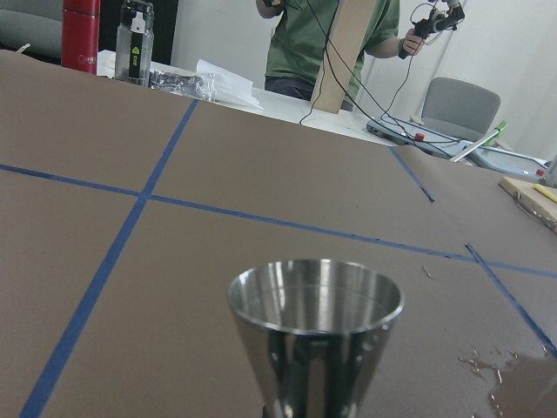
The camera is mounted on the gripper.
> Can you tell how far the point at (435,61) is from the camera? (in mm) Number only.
2595
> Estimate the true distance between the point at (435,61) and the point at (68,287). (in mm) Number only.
2768
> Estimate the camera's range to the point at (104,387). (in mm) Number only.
239
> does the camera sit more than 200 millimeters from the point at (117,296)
yes
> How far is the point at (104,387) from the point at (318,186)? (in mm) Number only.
391
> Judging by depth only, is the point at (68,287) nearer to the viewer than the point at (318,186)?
yes
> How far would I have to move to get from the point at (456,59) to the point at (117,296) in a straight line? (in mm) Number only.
2809
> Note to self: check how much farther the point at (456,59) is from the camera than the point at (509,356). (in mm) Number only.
2237
